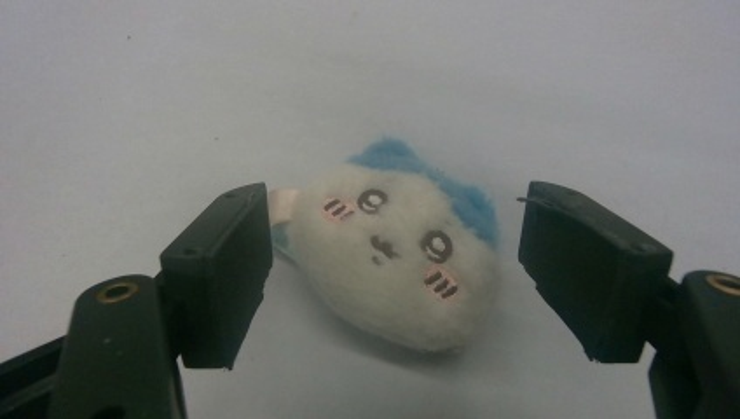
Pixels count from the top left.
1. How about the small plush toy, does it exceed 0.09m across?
No.
